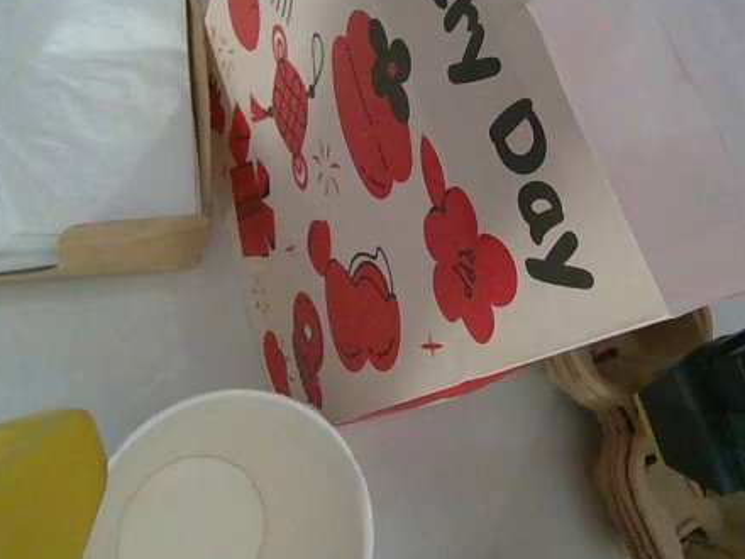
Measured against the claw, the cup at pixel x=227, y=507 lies left.
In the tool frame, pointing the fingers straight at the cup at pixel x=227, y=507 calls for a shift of 8.7 cm to the left and 17.6 cm down.
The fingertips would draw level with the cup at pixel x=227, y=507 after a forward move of 13.0 cm.
